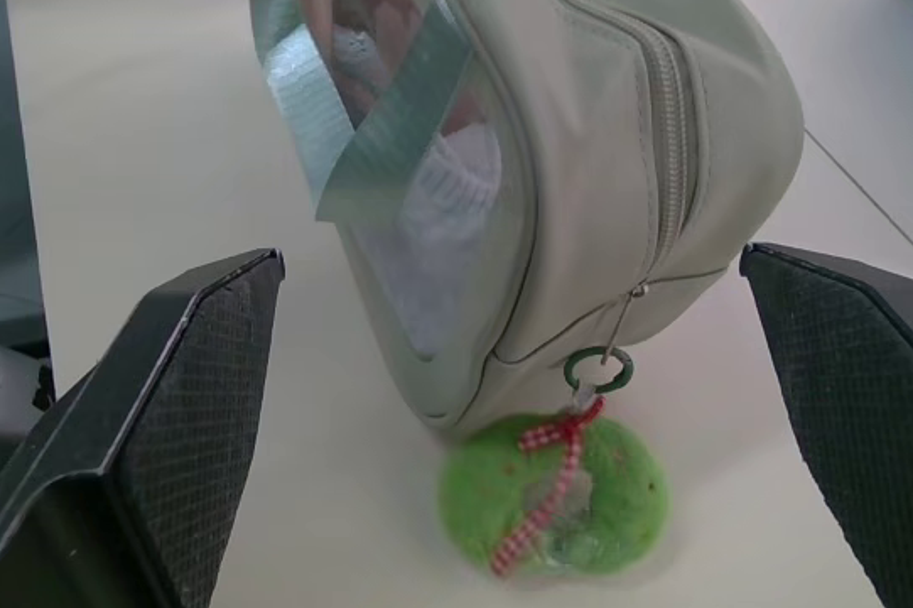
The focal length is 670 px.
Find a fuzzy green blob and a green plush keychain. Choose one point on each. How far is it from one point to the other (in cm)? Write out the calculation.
Fuzzy green blob: at (488, 477), depth ≈ 23.1 cm
Green plush keychain: at (564, 492), depth ≈ 22.9 cm
Difference across the image ≈ 2.7 cm
Depth difference = 23.1 − 22.9 = 0.2 cm
Total distance = √(difference across the image² + depth difference²) = √(2.7² + 0.2²) = 2.7 cm
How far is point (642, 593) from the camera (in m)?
0.213
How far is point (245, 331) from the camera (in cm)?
8.6
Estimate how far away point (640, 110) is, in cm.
14.3
